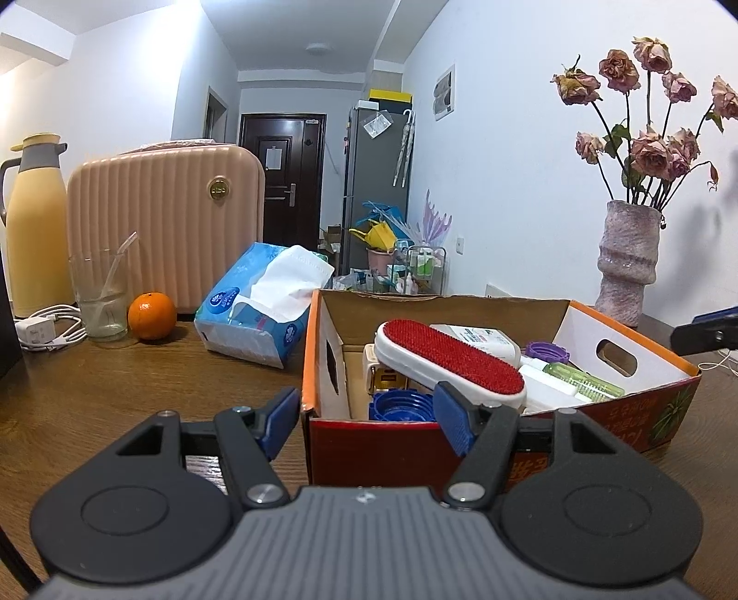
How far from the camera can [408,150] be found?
282.2 centimetres

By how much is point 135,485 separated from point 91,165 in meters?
0.496

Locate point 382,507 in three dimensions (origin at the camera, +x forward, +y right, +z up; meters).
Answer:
(0.055, 0.003, -0.036)

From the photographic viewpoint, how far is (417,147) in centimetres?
265.4

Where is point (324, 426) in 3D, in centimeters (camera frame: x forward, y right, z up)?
(14.3, -1.9, -5.2)

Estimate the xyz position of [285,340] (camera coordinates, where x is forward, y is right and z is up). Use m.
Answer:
(0.318, -0.078, -0.031)

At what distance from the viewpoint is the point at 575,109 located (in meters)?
0.872

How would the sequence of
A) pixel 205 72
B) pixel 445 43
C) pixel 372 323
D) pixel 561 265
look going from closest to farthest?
pixel 372 323 → pixel 561 265 → pixel 445 43 → pixel 205 72

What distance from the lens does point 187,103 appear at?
2253mm

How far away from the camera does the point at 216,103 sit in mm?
3015

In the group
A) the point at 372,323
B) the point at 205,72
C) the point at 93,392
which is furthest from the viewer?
the point at 205,72

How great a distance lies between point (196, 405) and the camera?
257mm

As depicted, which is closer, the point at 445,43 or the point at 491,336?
the point at 491,336

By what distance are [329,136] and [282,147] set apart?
65.3cm

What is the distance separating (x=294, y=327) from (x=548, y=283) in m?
1.090

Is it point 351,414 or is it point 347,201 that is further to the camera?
point 347,201

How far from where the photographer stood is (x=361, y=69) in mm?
3646

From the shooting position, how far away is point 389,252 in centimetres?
251.1

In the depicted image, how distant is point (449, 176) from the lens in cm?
205.1

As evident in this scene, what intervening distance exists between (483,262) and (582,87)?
1328mm

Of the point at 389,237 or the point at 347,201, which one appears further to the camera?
the point at 347,201

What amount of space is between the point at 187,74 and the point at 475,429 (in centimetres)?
319.6

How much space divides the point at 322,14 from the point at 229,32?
1.012m
